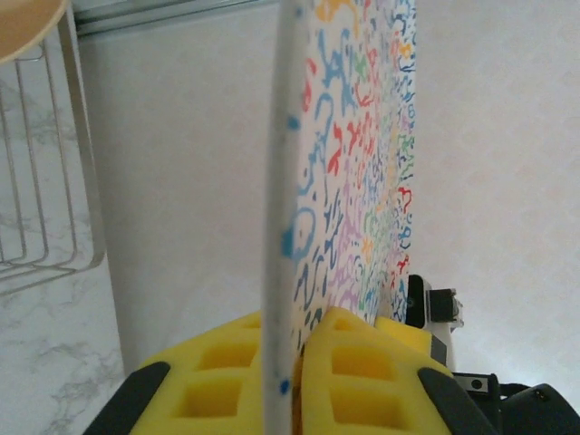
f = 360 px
the orange-yellow plate seen at (22, 23) depth (from camera) (millimetres)	260
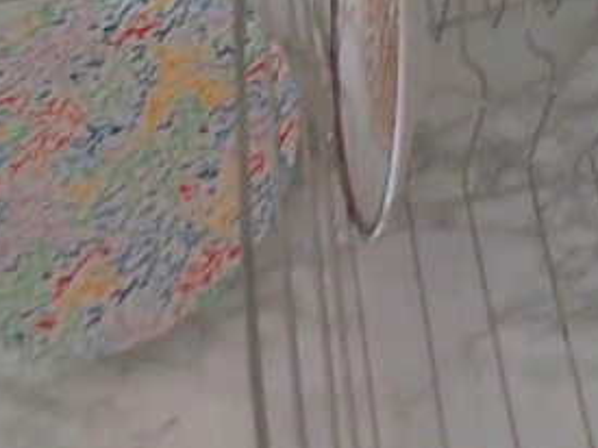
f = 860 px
the point at (164, 327) depth (from camera) (millimetres)	441
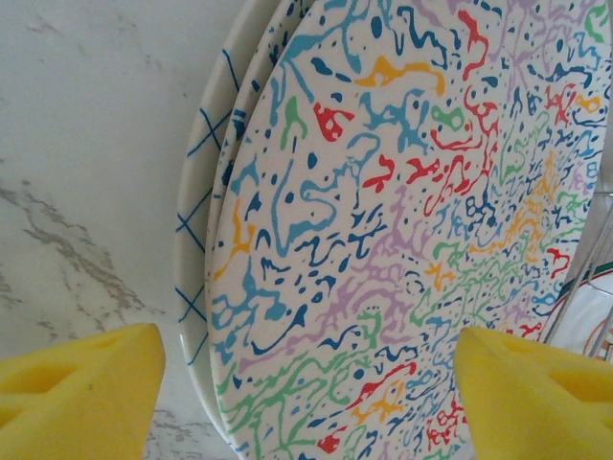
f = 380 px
the point at (385, 307) depth (from camera) (millimetres)	146
